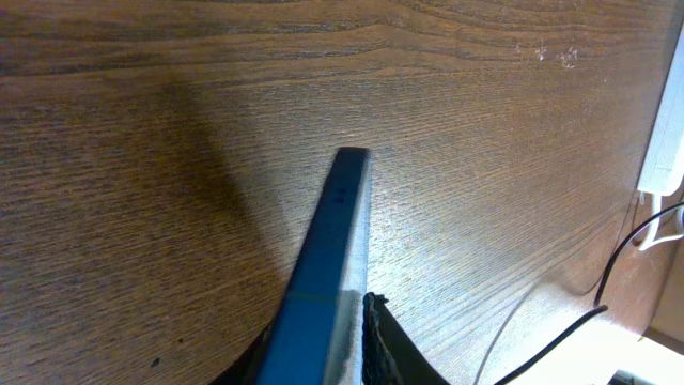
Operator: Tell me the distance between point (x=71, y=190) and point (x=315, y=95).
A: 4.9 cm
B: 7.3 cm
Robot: B: 7.3 cm
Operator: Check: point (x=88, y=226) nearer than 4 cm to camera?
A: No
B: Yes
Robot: A: No
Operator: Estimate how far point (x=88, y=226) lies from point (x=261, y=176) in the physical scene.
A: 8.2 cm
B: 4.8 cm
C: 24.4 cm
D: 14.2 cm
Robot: B: 4.8 cm
